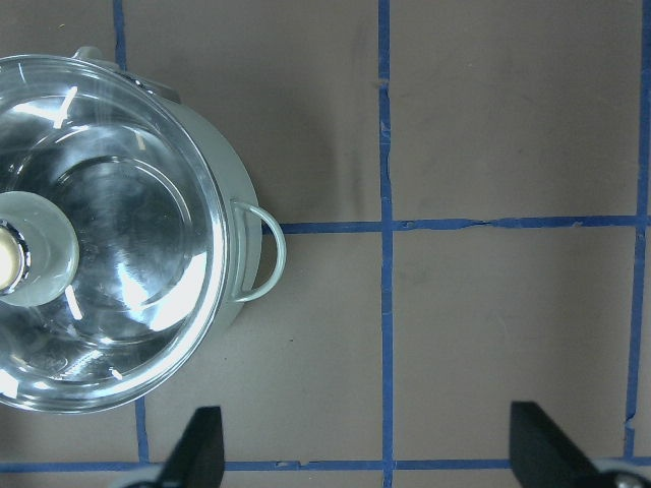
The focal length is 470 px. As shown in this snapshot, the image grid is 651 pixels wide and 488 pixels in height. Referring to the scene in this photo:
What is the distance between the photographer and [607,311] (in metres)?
0.44

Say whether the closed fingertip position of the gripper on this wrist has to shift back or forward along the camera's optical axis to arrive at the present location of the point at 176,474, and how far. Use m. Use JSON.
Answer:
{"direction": "back", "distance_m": 0.050}

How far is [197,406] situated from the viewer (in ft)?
1.52

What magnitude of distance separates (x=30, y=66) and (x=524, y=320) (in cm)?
44.9

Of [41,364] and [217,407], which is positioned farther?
[217,407]

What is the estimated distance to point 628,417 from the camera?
1.491ft

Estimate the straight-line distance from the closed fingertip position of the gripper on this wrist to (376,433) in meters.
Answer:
0.33

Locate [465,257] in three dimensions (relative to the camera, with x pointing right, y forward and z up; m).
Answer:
(0.126, 0.442, -0.016)

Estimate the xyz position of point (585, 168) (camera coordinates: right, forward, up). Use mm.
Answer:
(233, 431, 67)

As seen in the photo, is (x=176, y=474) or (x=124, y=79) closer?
(x=176, y=474)

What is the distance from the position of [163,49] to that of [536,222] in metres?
0.38

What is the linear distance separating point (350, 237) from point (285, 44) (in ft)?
0.61

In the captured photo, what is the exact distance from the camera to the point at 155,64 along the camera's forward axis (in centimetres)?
43.0

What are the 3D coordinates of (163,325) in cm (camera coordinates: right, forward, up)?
(-14.0, 39.0, -7.0)

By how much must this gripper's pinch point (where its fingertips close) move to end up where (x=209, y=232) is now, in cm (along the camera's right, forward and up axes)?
(-9.5, 16.2, 6.6)

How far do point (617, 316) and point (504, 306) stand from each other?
0.11m

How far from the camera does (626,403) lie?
453mm

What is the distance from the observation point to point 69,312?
1.275 ft

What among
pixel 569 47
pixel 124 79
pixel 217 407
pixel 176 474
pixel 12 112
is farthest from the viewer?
pixel 217 407

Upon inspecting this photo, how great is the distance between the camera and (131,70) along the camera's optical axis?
431mm

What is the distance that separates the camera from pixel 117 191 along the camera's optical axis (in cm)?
39.4

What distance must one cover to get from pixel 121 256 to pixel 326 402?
233 mm

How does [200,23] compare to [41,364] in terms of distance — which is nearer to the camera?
[41,364]

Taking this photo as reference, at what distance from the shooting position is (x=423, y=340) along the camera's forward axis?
451 millimetres

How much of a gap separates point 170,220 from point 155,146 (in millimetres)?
64

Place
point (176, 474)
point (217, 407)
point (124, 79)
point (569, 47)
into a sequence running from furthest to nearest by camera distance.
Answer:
point (217, 407) → point (569, 47) → point (124, 79) → point (176, 474)

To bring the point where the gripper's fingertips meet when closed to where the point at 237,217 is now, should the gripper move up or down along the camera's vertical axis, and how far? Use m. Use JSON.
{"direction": "up", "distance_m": 0.077}
